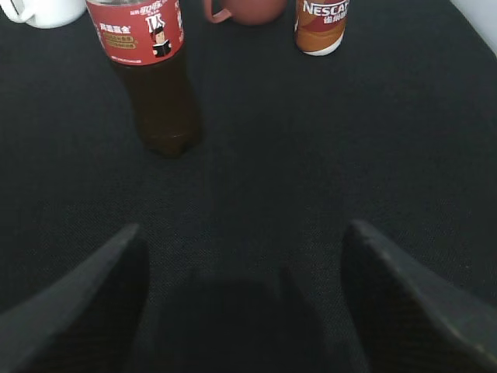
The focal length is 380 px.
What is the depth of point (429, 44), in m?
0.340
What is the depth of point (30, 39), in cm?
37.4
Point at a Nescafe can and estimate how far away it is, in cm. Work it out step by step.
Position in the image: (321, 25)
Edges: (294, 28), (345, 28)
Span in the image = 345 - 294 = 51 px
Real span ≈ 4.3 cm
Depth = focal length × real span / span in the image = 380 × 4.3 / 51 = 32.0 cm
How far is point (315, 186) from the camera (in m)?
0.260
